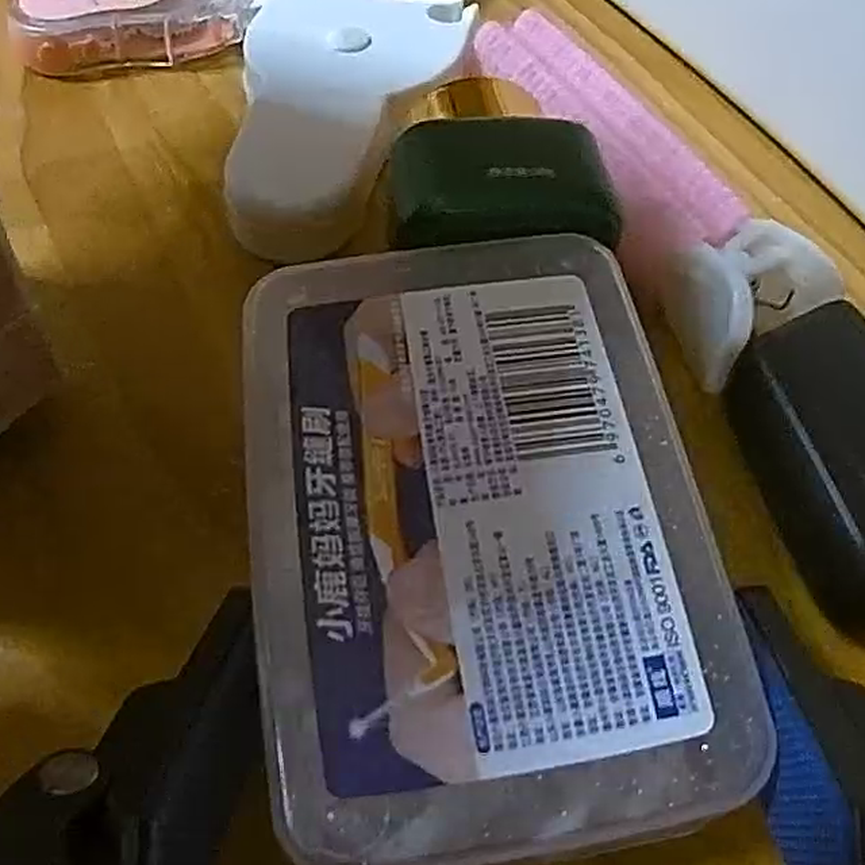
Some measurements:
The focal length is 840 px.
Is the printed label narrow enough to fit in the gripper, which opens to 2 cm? no
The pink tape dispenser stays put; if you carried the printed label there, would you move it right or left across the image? left
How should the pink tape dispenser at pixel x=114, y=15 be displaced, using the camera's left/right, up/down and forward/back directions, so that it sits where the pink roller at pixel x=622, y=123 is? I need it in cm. 12.3 cm to the right / 3.9 cm down / 1.5 cm back
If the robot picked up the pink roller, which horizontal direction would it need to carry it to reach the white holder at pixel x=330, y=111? left
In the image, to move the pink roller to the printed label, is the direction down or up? down
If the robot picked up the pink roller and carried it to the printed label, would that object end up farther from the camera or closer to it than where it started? closer
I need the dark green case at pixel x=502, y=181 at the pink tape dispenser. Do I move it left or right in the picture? left
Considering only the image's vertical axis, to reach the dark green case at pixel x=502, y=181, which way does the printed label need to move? up
